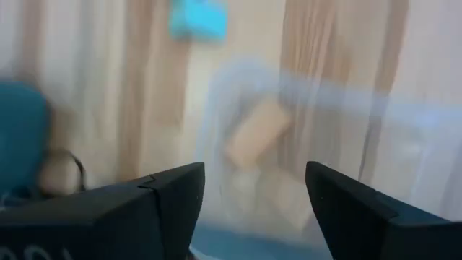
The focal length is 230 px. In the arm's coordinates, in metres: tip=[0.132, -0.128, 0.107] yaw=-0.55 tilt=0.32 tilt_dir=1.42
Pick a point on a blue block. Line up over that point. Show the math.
Blue block: pixel (198, 16)
Where the gripper would land: (259, 144)
Error right in the picture ~ -0.057 m
Error up in the picture ~ 0.119 m
Picture right, in the arm's axes = (cos(yaw), sin(yaw)) = (cos(-0.55), sin(-0.55)) = (0.853, -0.523)
Picture up, in the arm's axes = (-sin(yaw), cos(yaw)) = (0.523, 0.853)
Move = error right * picture right + error up * picture up = -0.057 * (0.853, -0.523) + 0.119 * (0.523, 0.853) = (0.014, 0.131) m
Goal = tip + move = (0.132, -0.128) + (0.014, 0.131) = (0.146, 0.003) m
Length of the move = sqrt(0.014**2 + 0.131**2) = 0.132 m
Lined up to begin with (within 0.02 m)? 0.132 >= 0.02, so no
